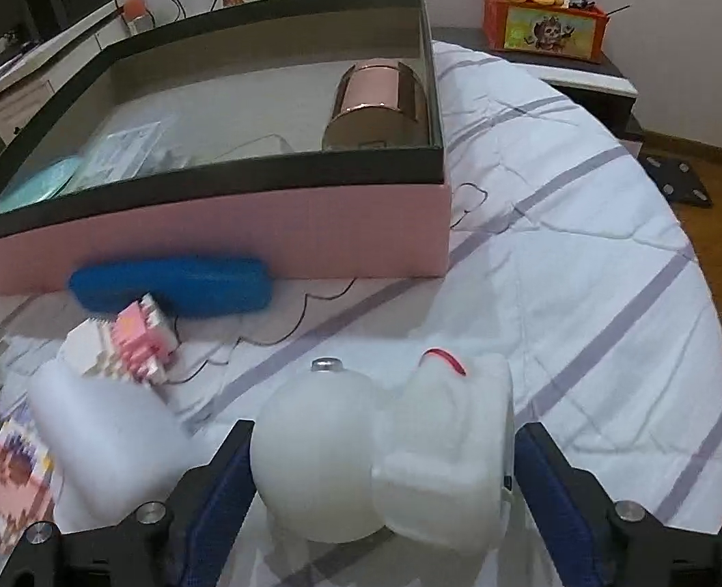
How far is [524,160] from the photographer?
19.5 centimetres

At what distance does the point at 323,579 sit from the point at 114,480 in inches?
2.54

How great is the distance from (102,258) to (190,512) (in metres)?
0.134

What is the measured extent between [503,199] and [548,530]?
0.142 meters

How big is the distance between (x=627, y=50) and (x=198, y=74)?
4.601 ft

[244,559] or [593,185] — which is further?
[593,185]

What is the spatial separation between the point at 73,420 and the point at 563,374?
0.153 metres

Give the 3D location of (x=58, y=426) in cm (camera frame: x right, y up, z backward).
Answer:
(-8.6, -3.5, -9.2)

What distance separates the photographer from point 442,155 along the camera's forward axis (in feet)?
0.395

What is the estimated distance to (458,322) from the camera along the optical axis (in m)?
0.146

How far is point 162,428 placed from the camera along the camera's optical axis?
0.114 metres

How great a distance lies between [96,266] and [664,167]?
1.673 meters

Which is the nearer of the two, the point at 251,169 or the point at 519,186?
the point at 251,169

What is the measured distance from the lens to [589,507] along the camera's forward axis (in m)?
0.068

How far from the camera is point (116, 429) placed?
0.097 metres

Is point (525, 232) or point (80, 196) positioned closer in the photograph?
point (80, 196)

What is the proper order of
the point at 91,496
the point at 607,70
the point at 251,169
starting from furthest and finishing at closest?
the point at 607,70
the point at 251,169
the point at 91,496

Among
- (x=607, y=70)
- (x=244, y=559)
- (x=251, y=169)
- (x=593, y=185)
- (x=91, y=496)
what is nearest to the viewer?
(x=91, y=496)

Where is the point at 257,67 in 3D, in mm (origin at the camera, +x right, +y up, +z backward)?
(-84, 181, -295)

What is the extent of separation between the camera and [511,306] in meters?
0.147

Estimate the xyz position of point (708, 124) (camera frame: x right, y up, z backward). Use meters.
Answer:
(1.358, 0.709, -1.146)

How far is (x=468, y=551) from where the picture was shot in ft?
0.267

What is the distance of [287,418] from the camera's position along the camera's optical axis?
3.72 inches
